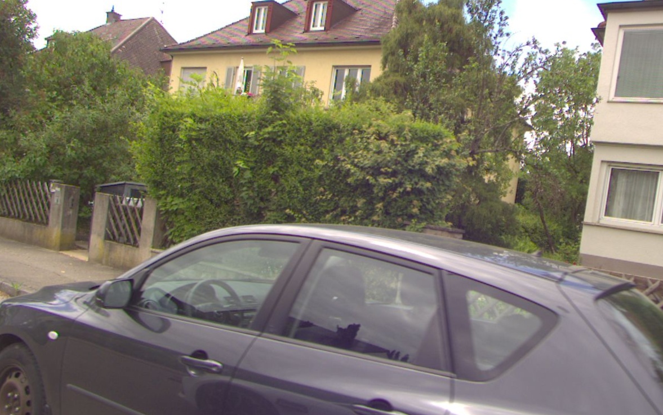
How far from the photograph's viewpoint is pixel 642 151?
38.6ft

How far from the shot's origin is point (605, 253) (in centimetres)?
1211

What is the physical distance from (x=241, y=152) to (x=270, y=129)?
2.07 ft

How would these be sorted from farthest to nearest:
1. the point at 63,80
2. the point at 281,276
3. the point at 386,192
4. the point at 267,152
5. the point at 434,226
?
the point at 63,80 → the point at 267,152 → the point at 386,192 → the point at 434,226 → the point at 281,276

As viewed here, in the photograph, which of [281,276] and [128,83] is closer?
[281,276]

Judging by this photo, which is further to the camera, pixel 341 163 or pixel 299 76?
pixel 299 76

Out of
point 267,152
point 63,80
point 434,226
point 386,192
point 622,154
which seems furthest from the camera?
point 63,80

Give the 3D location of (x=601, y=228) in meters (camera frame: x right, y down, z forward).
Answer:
(6.28, 0.45, 12.22)

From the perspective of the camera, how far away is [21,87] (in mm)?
14331

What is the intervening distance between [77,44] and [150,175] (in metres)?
6.11

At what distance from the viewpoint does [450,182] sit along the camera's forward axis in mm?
6583

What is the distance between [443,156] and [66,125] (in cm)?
918

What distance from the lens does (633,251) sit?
11719mm

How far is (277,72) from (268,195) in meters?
1.58

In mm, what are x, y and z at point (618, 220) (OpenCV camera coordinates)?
(6621, 279, 12085)

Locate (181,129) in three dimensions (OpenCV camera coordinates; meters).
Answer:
(-2.18, -1.11, 8.71)

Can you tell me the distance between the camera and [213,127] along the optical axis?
823 cm

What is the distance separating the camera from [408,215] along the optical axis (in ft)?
20.8

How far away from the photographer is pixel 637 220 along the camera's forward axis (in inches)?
465

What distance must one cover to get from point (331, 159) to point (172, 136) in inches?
123

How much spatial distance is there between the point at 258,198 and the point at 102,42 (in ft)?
34.3

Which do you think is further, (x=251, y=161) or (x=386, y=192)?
(x=251, y=161)

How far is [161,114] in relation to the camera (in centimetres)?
901
